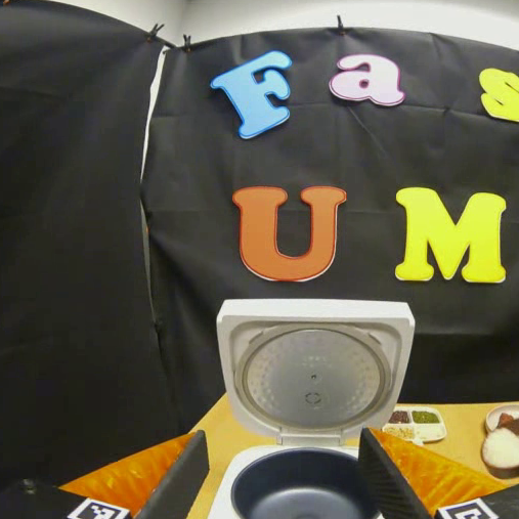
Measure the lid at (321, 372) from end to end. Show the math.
True size ≈ 21.5 cm
Opposite edges: (223, 372), (402, 372)
Size in pixels = 402 − 223 = 179 px
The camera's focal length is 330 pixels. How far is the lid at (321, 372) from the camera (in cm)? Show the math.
Depth = focal length × true size / size in pixels = 330 × 21.5 / 179 = 39.6 cm
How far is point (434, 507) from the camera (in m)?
0.074
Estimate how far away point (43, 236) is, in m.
0.568
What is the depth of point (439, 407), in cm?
70.2
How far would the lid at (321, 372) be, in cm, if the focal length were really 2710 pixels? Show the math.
Depth = focal length × true size / size in pixels = 2710 × 21.5 / 179 = 325.5 cm
